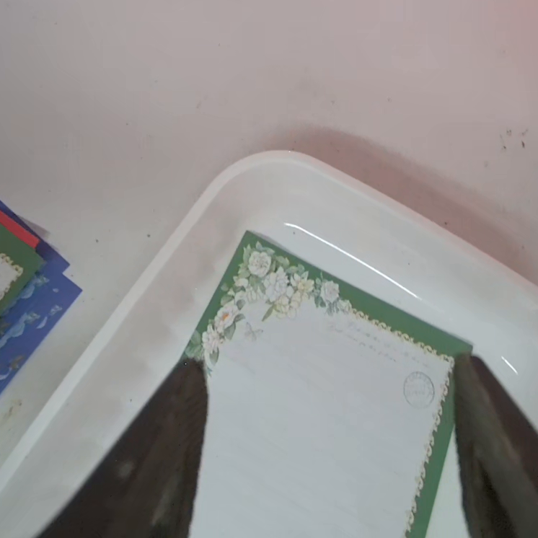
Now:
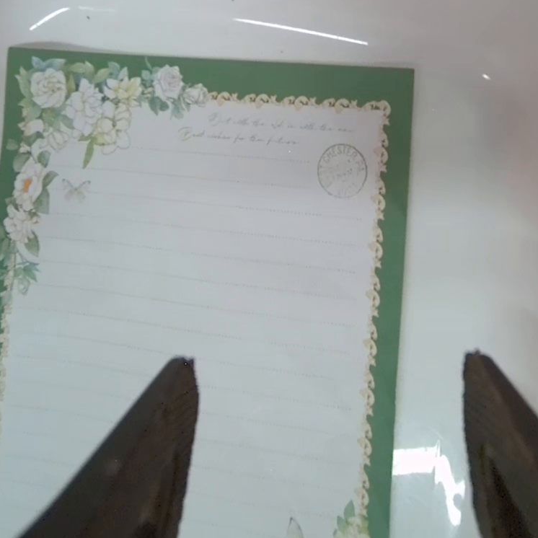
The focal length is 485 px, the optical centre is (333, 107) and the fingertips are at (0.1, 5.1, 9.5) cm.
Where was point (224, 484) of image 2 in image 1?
out of view
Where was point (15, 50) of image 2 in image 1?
[249, 233]
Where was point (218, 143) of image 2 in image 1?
[349, 341]
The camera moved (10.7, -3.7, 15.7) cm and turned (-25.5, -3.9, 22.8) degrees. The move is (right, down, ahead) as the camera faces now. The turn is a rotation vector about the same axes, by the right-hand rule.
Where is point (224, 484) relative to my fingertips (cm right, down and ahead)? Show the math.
In image 1: out of view, so can't triangulate
Estimated depth: about 18.8 cm
Right of the camera: about -4.2 cm
Down from the camera: about 13.6 cm
From the fingertips = (right, down, depth) - fingertips = (-4.2, 13.6, 18.8) - (0.1, 5.1, 9.5) = (-4.3, 8.5, 9.3) cm
Is that point where the fingertips would close? no
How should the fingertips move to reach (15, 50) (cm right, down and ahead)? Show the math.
In image 1: (249, 233)
Lens distortion: small
Corrected for the turn = (249, 233) rotated by (25.5, 3.9, -22.8) degrees = (295, 34)
Parallax in x = 295 - 15 = 280 px
Pixels from centre = 295 - 333 = -38 px
Depth = (focal length * move right - pixels from centre * move ahead) / parallax = (485 * 10.7 - (-38) * 15.7) / 280 = (5189.5 - (-596.6)) / 280 = 5786.1 / 280 = 20.7 cm
Right of the camera = (x - centre x) * depth / focal length = (15 - 333) * 20.7 / 485 = -13.6 cm
Down from the camera = (y - centre y) * depth / focal length = (50 - 107) * 20.7 / 485 = -2.4 cm
From the fingertips = (right, down, depth) - fingertips = (-13.6, -2.4, 20.7) - (0.1, 5.1, 9.5) = (-13.7, -7.5, 11.2) cm
Is that point where the fingertips would close? no
